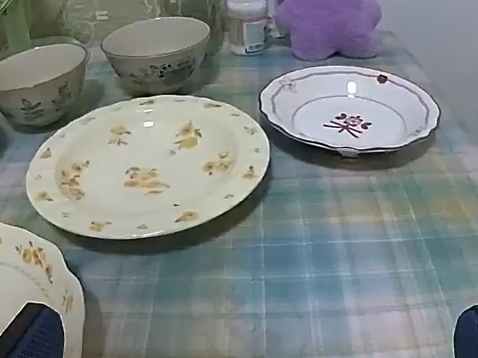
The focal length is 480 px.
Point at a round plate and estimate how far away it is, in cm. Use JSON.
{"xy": [155, 164], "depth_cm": 42.4}
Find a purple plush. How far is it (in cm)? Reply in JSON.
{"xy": [327, 11], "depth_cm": 59.5}
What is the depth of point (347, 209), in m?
0.38
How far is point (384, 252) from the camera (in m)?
0.34
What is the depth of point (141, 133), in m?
0.45
